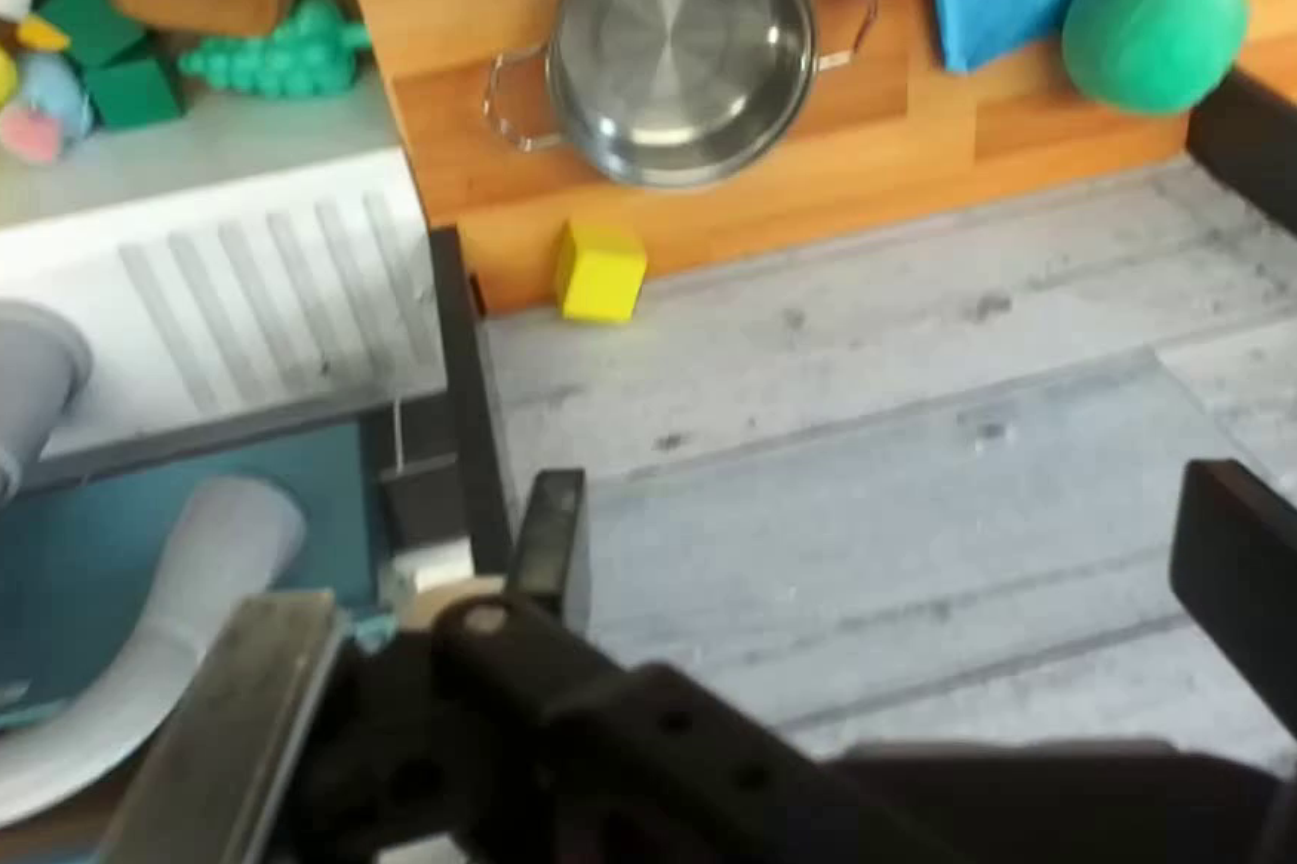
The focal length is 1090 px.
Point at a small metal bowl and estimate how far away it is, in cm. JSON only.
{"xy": [687, 62], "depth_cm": 41.4}
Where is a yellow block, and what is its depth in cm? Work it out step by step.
Location: (601, 248)
Edge pixels: (592, 321), (607, 226)
Span in the image = √((607 - 592)² + (321 - 226)²) = 96 px
Real span ≈ 4.0 cm
Depth = focal length · real span / span in the image = 1090 · 4.0 / 96 = 45.4 cm
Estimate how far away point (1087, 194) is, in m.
0.484
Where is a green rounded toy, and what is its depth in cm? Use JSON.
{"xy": [1161, 8], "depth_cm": 41.1}
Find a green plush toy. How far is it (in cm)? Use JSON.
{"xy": [291, 62], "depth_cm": 45.3}
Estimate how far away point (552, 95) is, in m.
0.399
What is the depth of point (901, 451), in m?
0.374
